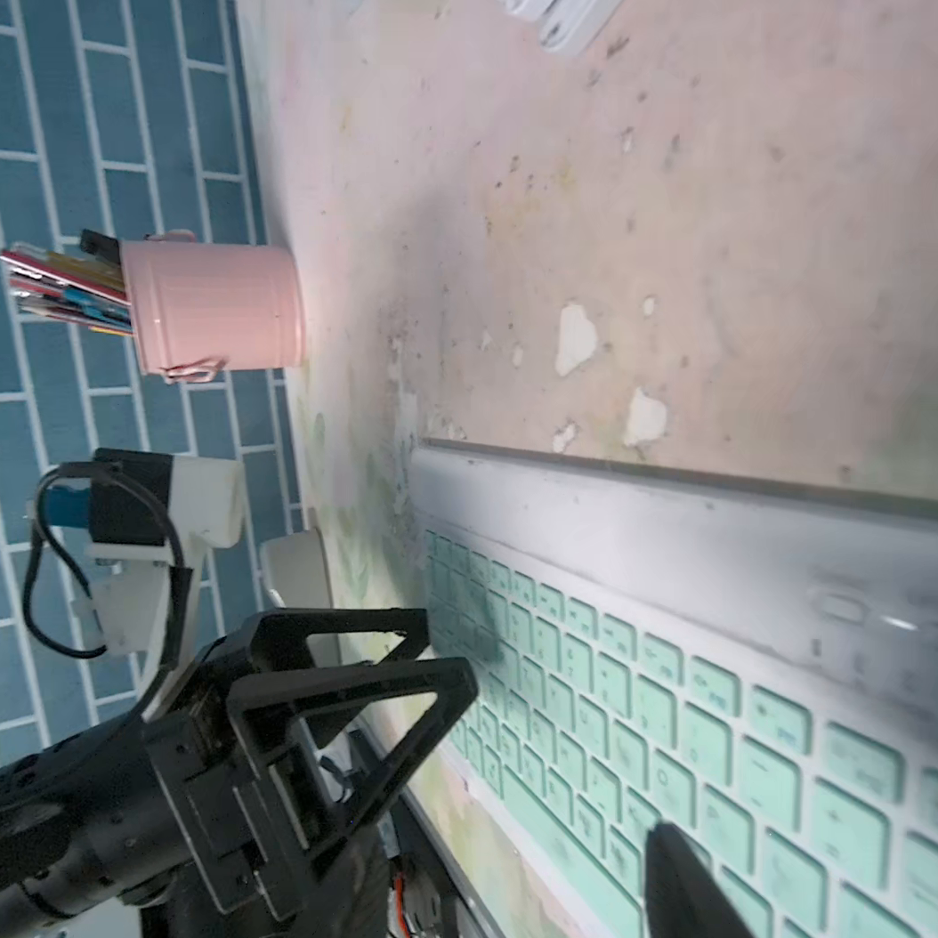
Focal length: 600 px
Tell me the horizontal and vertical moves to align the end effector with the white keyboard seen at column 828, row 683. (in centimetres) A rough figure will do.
Approximately 6 centimeters right and 1 centimeter up.
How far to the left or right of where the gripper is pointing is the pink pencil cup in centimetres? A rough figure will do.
Around 21 centimeters left.
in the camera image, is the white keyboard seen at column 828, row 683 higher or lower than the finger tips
The white keyboard seen at column 828, row 683 is higher in the camera image.
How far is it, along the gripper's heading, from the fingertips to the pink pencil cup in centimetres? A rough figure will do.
That'd be 38 centimeters.
